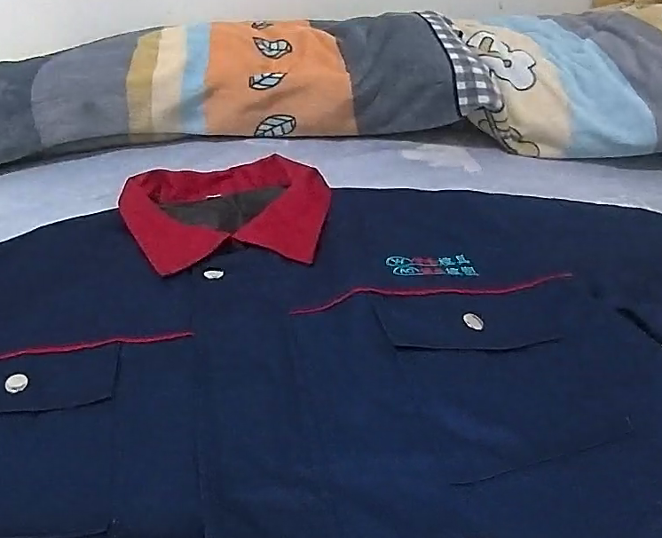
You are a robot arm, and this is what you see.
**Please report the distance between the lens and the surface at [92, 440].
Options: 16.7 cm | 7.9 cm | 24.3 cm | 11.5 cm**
24.3 cm

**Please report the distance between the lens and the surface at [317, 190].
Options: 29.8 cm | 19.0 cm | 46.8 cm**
46.8 cm

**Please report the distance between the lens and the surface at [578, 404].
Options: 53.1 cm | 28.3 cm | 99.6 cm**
28.3 cm

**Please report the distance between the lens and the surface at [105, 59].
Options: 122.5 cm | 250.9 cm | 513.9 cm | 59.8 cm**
59.8 cm

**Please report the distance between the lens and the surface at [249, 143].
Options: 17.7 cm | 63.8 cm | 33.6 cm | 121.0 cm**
63.8 cm

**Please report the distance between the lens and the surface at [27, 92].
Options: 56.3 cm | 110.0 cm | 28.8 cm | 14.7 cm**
56.3 cm

